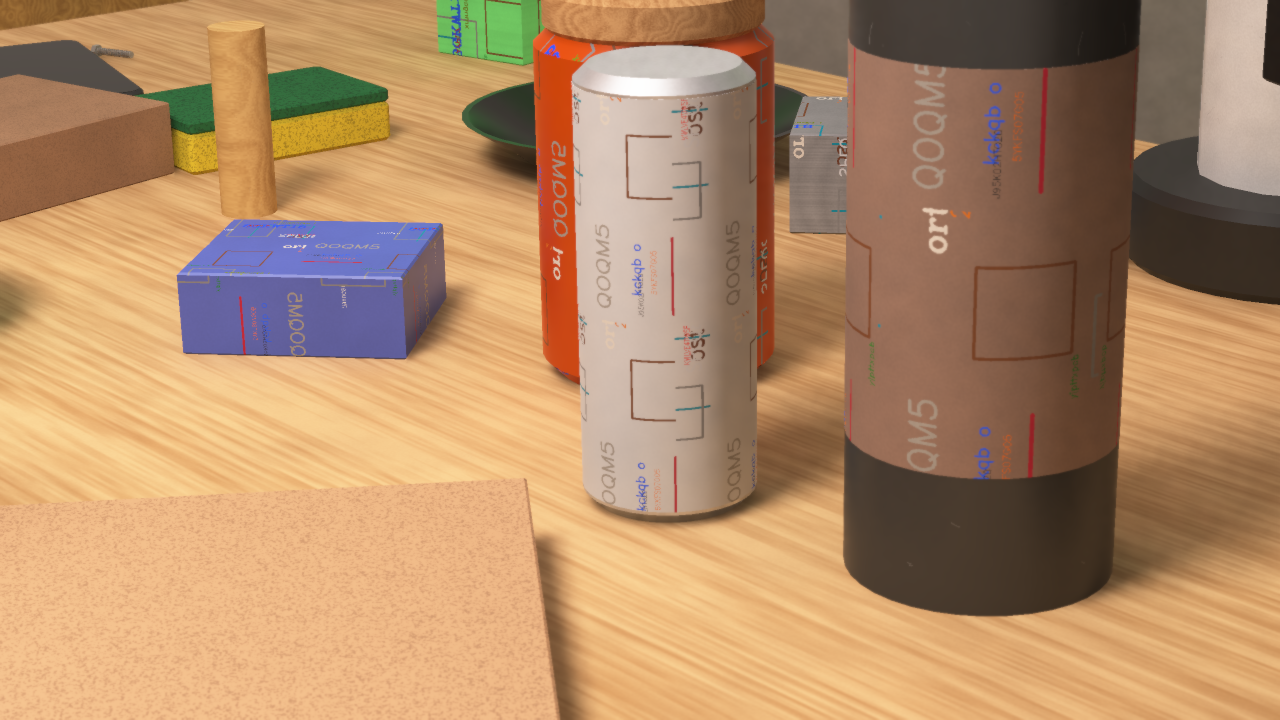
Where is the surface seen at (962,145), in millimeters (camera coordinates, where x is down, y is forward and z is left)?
(-54, 609, -81)

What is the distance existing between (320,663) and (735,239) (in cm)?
18.5

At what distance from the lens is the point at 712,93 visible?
672 millimetres

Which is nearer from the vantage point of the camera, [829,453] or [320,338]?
[829,453]

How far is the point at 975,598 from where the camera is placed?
2.129 ft

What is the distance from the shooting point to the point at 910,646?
2.080 ft

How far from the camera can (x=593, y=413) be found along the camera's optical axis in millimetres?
712

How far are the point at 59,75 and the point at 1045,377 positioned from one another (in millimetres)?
785

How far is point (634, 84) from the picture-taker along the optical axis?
2.203ft

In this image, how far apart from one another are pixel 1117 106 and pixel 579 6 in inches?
8.70

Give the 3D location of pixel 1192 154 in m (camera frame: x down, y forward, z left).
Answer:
(-0.083, 0.973, -0.223)

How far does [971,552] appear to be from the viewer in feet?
2.115

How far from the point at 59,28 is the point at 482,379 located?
70.1 cm

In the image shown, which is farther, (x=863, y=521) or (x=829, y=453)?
(x=829, y=453)

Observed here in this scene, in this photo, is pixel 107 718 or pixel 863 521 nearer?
pixel 107 718

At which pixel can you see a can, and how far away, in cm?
[666, 280], 68.6 cm

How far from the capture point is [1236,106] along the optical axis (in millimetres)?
914

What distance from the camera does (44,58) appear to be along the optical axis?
1.320 metres

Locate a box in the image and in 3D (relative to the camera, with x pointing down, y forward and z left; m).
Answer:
(313, 289), at (-0.025, 0.854, 0.116)
